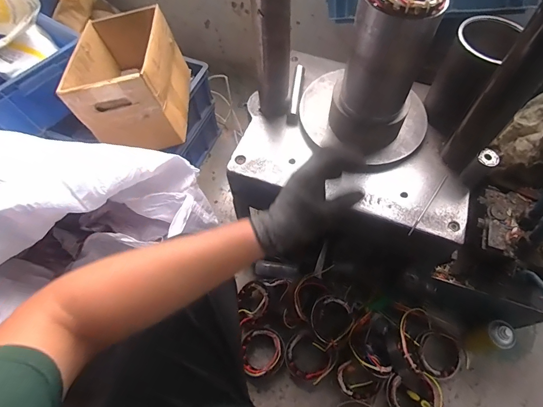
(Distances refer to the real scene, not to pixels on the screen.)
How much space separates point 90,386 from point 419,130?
2.346 feet

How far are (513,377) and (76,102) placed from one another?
124.4 centimetres

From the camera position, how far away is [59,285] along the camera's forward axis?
373 millimetres

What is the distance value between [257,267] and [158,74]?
55.5cm

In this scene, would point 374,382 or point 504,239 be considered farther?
point 374,382

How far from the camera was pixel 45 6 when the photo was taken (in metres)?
1.028

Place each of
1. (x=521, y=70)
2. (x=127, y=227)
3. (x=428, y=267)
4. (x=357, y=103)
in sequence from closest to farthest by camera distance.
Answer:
(x=521, y=70)
(x=357, y=103)
(x=428, y=267)
(x=127, y=227)

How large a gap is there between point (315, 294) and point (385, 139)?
510mm

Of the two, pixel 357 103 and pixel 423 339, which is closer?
pixel 357 103

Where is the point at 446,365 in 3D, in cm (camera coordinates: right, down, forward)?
(44.8, 41.3, 83.1)

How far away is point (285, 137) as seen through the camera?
725 millimetres

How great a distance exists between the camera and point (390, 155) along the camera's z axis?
0.638 m

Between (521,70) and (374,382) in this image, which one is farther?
(374,382)

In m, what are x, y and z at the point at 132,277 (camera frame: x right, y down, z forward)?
(-0.153, 0.082, 0.392)

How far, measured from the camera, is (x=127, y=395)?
0.534m

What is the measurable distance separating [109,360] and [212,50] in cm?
121.6

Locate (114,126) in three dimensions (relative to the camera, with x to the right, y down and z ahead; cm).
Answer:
(-34.9, -17.6, 78.8)

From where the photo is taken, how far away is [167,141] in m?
0.846

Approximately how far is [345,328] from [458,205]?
1.409 feet

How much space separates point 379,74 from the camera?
0.495 meters

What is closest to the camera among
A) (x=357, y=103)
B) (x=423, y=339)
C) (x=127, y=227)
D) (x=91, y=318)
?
(x=91, y=318)

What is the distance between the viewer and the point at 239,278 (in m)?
0.979

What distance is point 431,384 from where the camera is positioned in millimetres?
806
